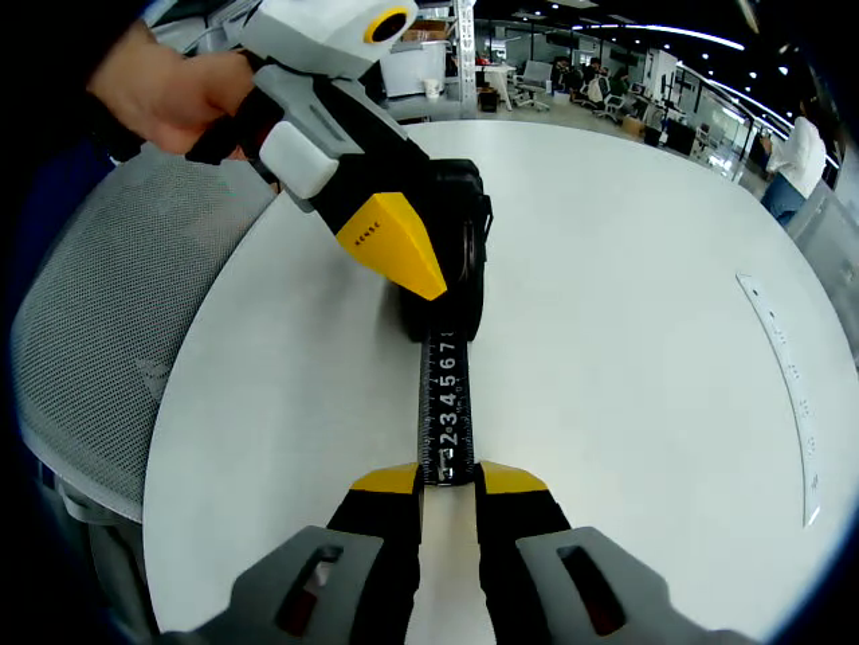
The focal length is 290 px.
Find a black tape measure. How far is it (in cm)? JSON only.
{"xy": [446, 442], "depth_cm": 11.5}
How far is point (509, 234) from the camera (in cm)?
21.8
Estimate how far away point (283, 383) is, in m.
0.157
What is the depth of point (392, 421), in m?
0.140
